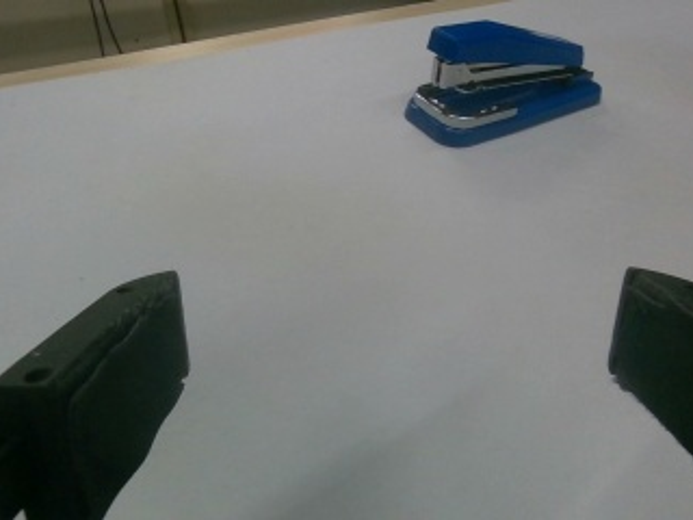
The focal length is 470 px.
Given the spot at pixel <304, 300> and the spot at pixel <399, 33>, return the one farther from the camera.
the spot at pixel <399, 33>
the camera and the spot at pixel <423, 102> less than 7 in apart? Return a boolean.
false
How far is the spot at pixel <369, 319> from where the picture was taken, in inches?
7.2 in
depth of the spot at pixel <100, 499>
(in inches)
2.6 in
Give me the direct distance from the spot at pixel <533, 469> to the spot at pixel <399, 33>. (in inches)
15.1 in
